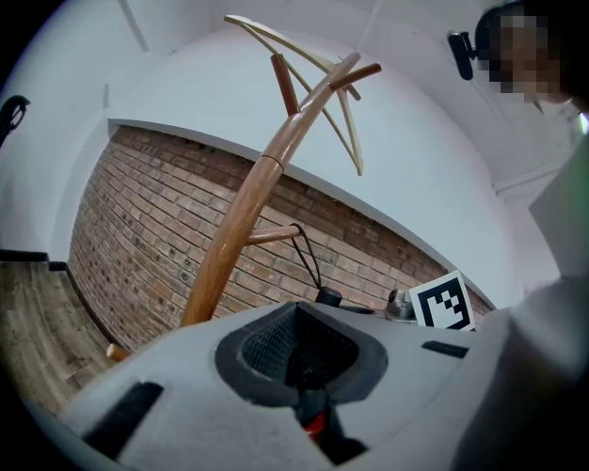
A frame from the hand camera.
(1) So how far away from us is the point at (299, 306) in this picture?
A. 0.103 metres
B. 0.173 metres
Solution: A
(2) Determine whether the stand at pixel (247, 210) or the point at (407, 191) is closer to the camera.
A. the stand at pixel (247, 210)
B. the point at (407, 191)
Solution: A
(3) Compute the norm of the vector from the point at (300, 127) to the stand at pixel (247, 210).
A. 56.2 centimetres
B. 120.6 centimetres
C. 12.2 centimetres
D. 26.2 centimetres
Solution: C
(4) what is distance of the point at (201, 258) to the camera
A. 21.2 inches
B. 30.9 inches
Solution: A
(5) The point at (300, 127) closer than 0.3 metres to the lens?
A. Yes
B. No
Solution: A
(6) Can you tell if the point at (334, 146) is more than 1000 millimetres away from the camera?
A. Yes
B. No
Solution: B
